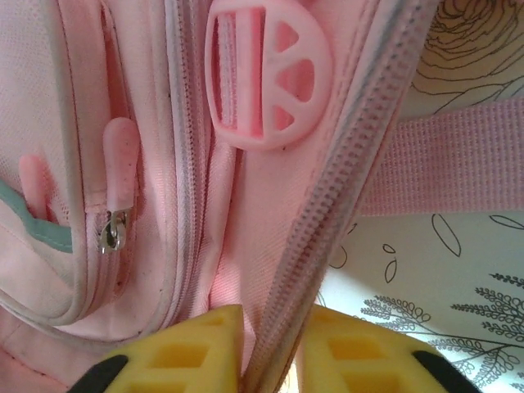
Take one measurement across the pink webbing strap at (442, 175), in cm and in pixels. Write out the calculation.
Physical size ~ 2.5 cm
Edges: (440, 116), (444, 211)
Size in pixels = sqrt((444 - 440)**2 + (211 - 116)**2) = 95 px
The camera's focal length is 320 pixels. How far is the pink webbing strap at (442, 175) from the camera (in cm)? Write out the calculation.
Distance = focal length * physical size / size in pixels = 320 * 2.5 / 95 = 8.4 cm
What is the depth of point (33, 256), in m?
0.136
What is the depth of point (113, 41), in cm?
9.8
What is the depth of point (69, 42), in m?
0.092
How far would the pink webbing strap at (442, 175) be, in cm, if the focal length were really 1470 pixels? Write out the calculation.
Distance = focal length * physical size / size in pixels = 1470 * 2.5 / 95 = 38.7 cm
